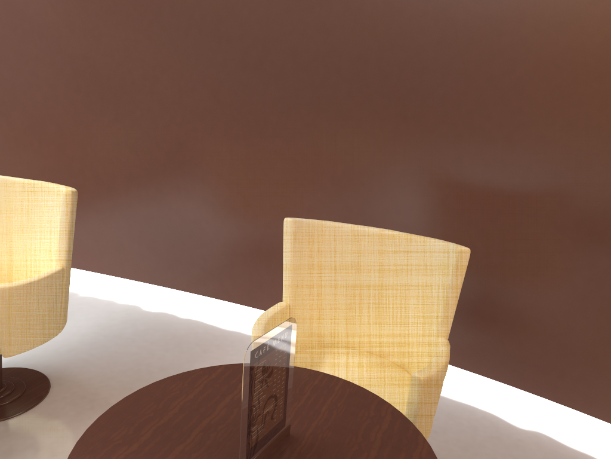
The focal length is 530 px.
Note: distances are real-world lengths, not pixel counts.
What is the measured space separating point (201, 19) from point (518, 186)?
2032 mm

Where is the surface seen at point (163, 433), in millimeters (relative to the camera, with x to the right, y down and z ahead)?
(-355, 507, 1320)

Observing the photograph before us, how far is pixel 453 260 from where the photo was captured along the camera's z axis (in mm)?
1903

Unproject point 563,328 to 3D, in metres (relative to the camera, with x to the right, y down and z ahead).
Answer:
(1.24, 0.47, 2.54)

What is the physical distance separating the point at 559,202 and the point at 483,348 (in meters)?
0.86

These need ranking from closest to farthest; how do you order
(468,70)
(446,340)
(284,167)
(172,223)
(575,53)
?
(446,340) < (575,53) < (468,70) < (284,167) < (172,223)

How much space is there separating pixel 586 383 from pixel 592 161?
106cm

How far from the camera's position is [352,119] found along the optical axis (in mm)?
2908

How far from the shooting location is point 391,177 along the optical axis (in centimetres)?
288

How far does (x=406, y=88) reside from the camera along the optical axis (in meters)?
2.74

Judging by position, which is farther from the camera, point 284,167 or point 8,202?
point 284,167

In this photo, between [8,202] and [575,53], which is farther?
[8,202]

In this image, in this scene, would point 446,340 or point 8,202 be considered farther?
point 8,202

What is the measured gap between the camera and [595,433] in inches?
101

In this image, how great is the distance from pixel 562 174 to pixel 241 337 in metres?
2.01

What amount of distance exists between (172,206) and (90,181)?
664 millimetres

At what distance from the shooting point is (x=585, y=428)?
2.61m

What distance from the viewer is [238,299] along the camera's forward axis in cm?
350

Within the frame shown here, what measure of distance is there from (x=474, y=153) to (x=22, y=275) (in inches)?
93.0

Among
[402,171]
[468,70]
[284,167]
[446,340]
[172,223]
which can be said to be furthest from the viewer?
[172,223]

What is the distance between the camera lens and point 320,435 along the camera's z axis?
1353mm

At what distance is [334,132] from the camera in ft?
9.76

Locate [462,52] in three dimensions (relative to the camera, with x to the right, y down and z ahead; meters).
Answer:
(0.76, -0.86, 2.57)
